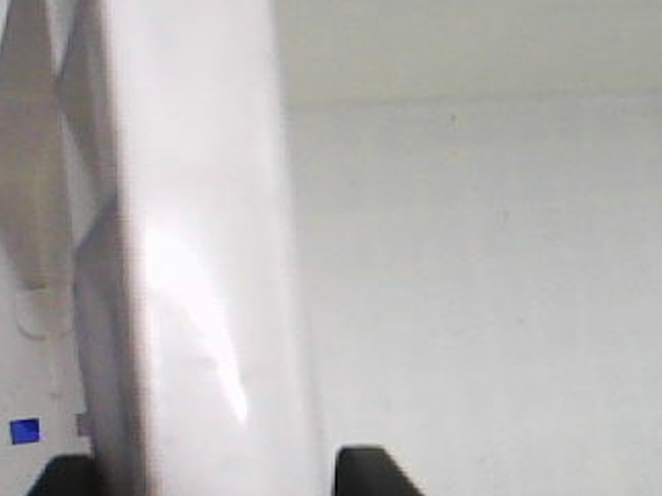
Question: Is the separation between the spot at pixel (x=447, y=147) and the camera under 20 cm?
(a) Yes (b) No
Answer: (b) No

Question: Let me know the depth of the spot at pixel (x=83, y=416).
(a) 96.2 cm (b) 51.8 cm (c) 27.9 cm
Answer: (c) 27.9 cm

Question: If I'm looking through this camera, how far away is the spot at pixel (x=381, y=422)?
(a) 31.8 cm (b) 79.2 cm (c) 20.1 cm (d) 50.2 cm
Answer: (a) 31.8 cm

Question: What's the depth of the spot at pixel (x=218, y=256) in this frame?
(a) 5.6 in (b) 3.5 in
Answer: (b) 3.5 in

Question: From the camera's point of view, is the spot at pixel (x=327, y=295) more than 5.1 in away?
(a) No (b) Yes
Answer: (b) Yes

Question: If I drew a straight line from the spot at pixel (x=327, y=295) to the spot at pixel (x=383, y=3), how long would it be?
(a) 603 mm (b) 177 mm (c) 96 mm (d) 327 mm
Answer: (c) 96 mm

